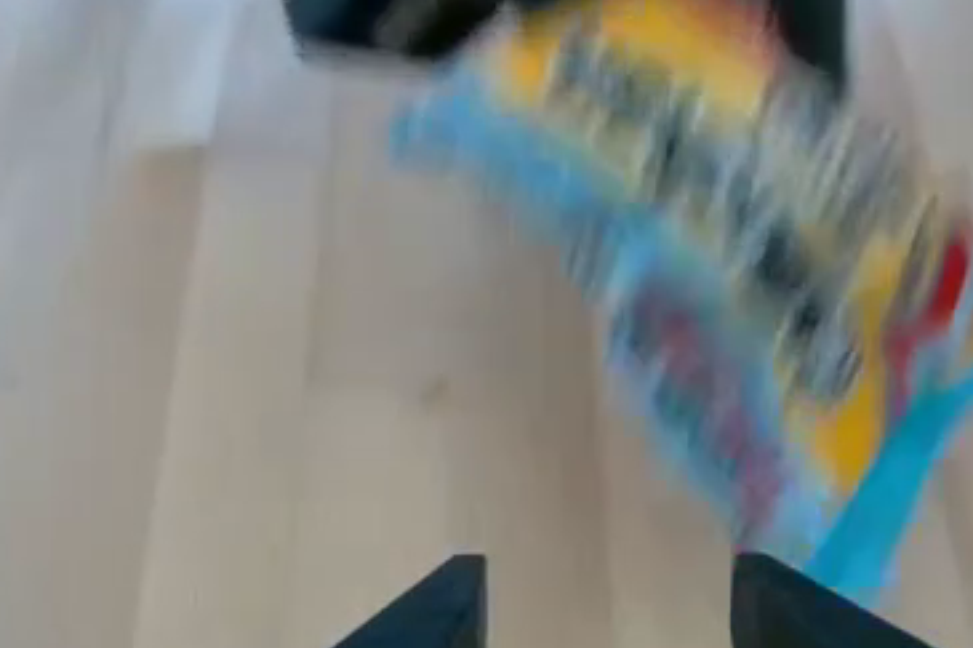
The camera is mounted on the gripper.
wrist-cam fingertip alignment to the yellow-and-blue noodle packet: right by 1.4 cm; up by 4.1 cm
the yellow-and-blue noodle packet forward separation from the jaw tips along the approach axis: 5.1 cm
